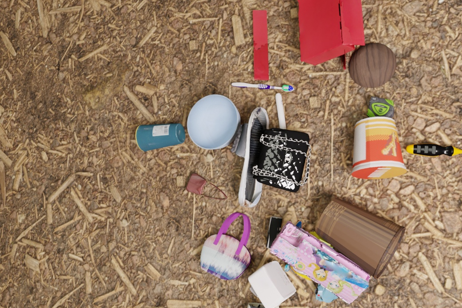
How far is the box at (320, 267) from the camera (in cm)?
92.2
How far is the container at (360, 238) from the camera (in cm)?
93.7
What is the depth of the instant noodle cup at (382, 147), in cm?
95.3
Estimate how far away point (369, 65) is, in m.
1.004
